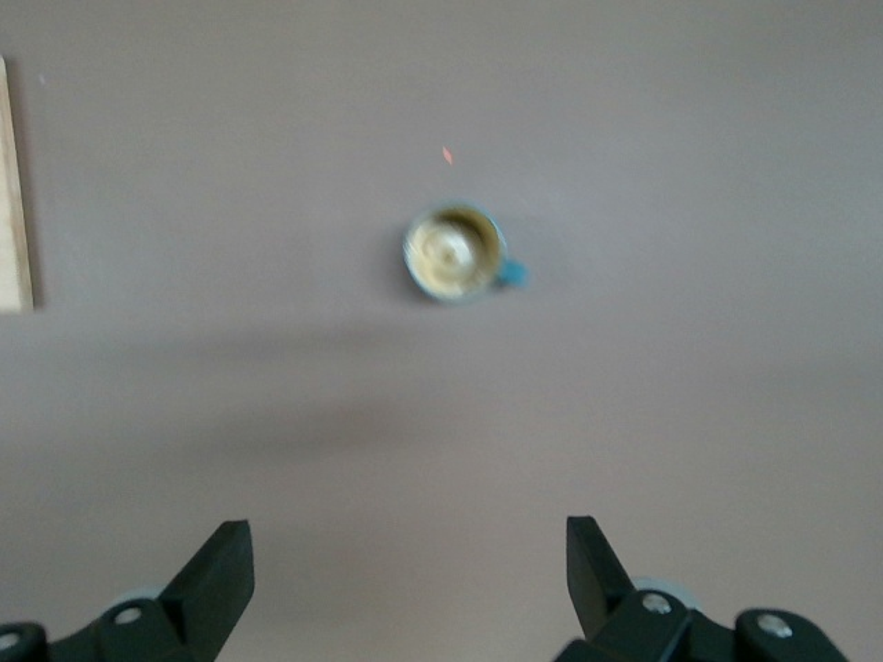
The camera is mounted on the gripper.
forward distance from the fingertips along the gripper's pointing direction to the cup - 37 cm
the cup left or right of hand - right
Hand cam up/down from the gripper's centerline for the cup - up
